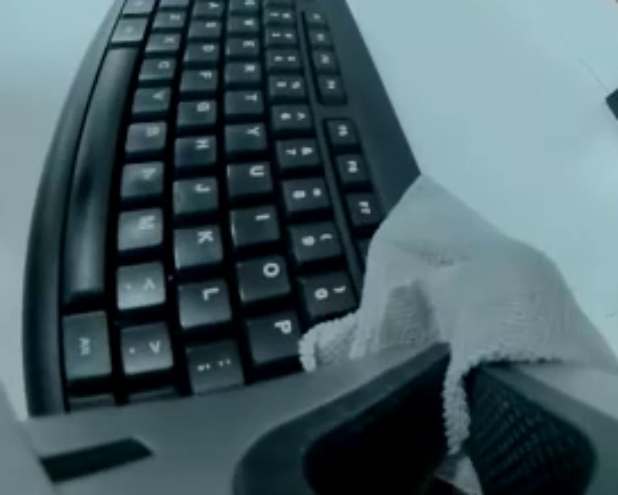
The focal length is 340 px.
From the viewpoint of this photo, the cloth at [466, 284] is 110 millimeters away.
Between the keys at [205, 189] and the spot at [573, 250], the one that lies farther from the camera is the spot at [573, 250].
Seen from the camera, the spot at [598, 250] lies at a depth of 162 millimeters.
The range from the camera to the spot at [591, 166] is 196 millimeters.
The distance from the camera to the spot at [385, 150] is 148 millimeters.
